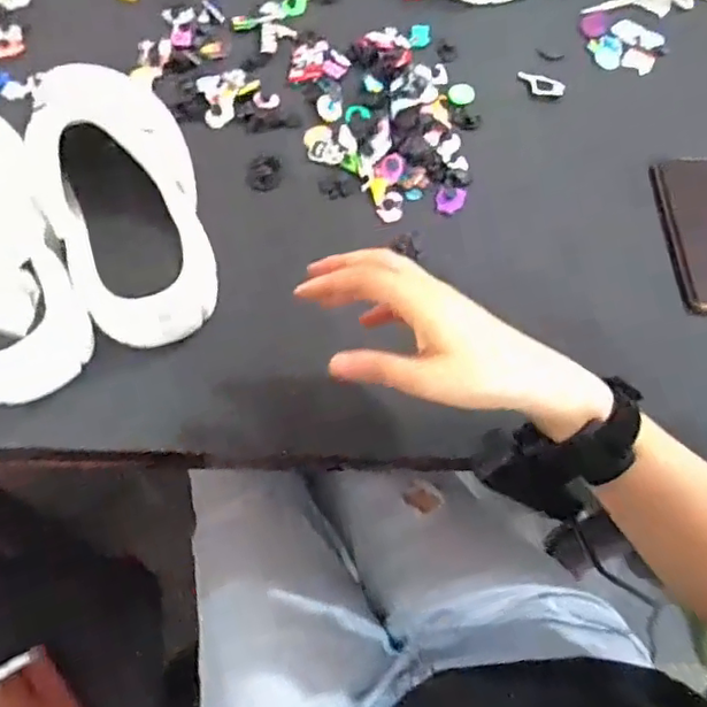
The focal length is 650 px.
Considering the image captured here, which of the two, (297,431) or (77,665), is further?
(77,665)

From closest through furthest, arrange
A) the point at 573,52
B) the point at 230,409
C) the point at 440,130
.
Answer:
the point at 230,409, the point at 440,130, the point at 573,52

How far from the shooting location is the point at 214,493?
0.644 meters

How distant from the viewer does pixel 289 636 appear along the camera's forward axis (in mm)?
554

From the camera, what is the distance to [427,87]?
61.6 cm

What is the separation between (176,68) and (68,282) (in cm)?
28.9

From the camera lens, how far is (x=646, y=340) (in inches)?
28.05

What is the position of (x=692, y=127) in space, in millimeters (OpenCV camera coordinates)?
(328, -220, 610)

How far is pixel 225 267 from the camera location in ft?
1.742

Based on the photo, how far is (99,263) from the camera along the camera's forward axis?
1.526 ft

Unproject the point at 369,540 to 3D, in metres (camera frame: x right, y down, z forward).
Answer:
(0.016, 0.178, 0.634)

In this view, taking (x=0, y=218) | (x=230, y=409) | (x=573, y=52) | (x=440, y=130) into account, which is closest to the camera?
(x=0, y=218)

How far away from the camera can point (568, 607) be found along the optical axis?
1.782ft

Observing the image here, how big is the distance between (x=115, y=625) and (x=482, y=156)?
0.610m

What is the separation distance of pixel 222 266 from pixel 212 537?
26.6cm

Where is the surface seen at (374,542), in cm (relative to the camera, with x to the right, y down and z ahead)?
(2.0, 17.8, 63.1)

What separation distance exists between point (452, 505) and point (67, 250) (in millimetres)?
405

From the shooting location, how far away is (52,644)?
68.3cm

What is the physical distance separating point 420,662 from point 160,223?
385 millimetres

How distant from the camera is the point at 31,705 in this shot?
0.671 m

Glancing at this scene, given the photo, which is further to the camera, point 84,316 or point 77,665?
point 77,665

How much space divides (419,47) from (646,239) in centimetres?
30.9
